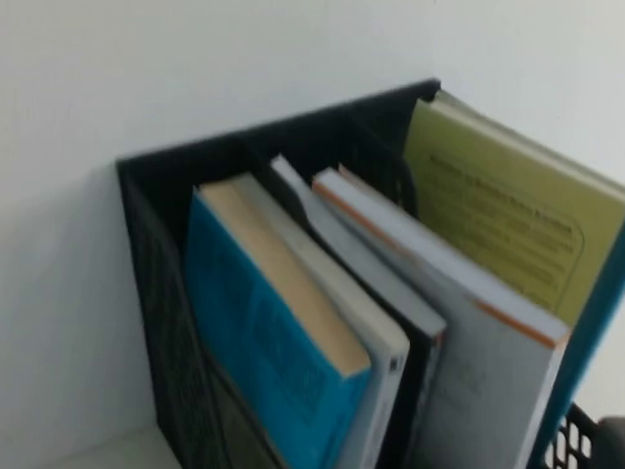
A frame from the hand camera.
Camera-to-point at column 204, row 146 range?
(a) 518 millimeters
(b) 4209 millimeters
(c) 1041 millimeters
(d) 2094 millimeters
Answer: (a) 518 millimeters
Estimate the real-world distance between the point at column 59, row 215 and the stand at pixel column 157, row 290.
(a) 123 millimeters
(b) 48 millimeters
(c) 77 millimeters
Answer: (c) 77 millimeters
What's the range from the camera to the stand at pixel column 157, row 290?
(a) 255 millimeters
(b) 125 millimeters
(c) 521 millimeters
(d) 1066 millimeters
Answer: (c) 521 millimeters
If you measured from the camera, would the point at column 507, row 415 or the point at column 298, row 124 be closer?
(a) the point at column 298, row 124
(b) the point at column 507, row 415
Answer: (b) the point at column 507, row 415
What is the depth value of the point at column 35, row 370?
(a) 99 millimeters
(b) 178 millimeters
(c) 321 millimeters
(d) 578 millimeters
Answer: (d) 578 millimeters
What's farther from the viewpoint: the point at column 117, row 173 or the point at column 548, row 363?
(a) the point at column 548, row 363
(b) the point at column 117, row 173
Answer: (b) the point at column 117, row 173
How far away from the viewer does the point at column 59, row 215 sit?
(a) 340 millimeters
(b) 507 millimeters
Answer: (b) 507 millimeters
